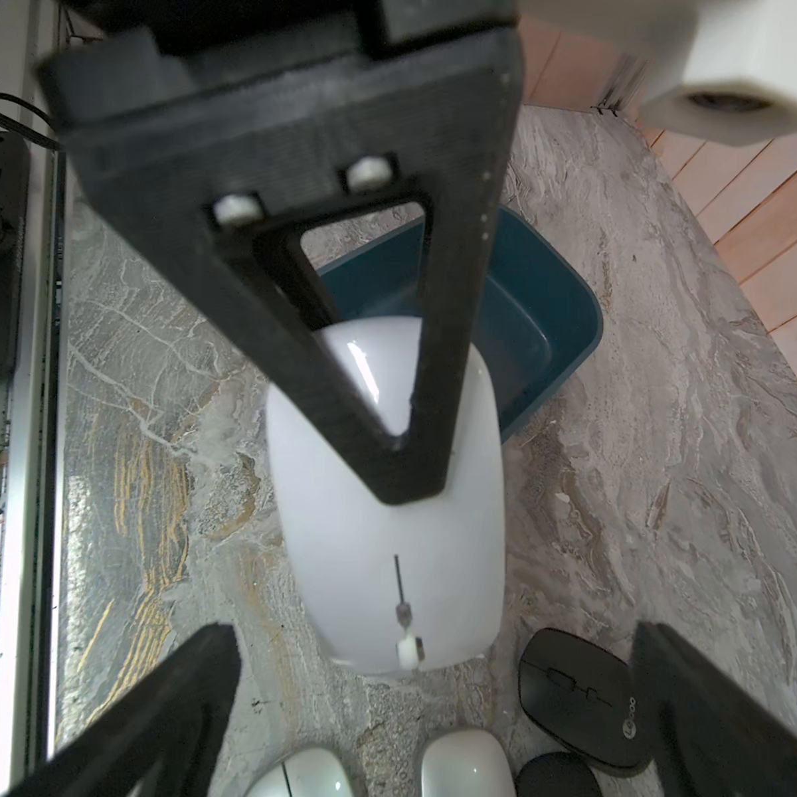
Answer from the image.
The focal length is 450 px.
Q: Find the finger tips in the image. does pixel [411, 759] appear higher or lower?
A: Lower.
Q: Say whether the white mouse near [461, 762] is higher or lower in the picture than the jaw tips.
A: Lower.
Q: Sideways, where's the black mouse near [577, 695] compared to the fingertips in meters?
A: Right 0.083 m.
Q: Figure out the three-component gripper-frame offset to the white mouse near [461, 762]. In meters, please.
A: Right 0.012 m, down 0.199 m, forward 0.076 m.
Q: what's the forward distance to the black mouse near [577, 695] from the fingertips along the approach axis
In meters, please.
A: 0.105 m.
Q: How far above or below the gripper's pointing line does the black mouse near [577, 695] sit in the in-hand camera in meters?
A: Down 0.189 m.
